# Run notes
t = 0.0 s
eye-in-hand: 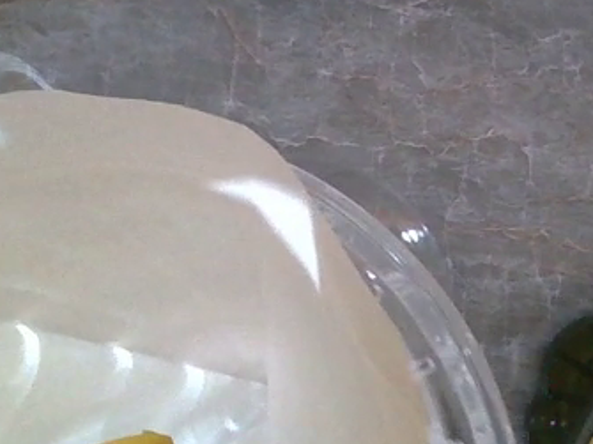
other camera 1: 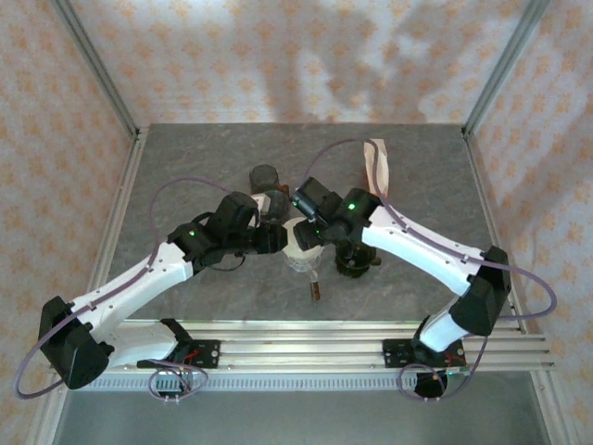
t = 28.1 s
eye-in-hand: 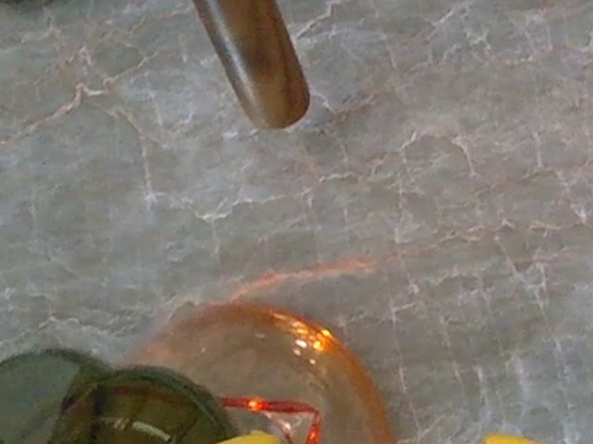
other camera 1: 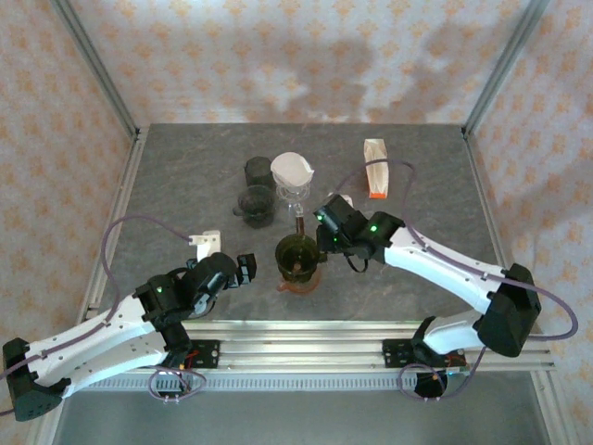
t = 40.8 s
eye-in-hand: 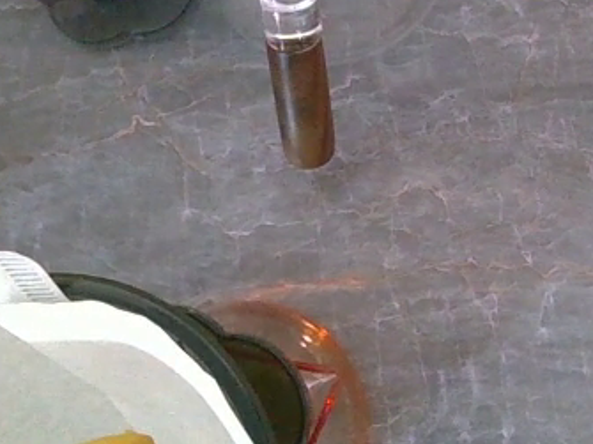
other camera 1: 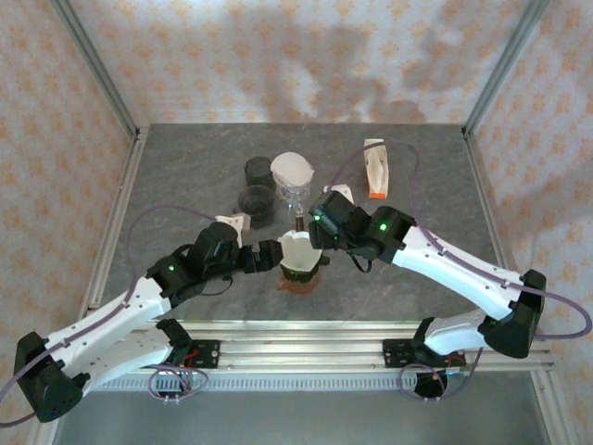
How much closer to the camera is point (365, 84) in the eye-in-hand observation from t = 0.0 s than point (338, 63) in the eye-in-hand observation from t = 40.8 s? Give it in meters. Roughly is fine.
0.06 meters.

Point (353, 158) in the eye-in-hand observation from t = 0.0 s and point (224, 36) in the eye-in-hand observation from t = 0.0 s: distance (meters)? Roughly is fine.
About 0.07 meters.

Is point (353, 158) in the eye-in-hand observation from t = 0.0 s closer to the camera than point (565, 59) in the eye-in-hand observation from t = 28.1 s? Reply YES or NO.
NO.

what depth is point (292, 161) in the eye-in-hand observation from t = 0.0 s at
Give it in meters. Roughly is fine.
About 0.28 meters.

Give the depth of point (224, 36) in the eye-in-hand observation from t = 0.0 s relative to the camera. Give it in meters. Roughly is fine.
About 0.28 meters.

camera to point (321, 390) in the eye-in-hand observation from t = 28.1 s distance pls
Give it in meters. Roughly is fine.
About 0.24 meters.

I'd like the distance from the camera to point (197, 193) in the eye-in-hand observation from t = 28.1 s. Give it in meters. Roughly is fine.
About 0.27 meters.

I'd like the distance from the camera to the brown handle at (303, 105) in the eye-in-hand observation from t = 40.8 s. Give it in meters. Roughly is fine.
About 0.26 meters.

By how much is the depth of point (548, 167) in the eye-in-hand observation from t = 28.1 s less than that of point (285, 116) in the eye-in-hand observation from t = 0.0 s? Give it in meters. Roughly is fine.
0.05 meters.

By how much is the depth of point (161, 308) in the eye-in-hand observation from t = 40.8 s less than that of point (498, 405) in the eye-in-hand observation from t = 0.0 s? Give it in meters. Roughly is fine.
0.11 meters.

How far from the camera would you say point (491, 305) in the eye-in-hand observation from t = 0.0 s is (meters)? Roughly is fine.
About 0.27 meters.

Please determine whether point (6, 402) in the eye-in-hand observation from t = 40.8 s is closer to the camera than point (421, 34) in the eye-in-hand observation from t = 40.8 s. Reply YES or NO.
YES.

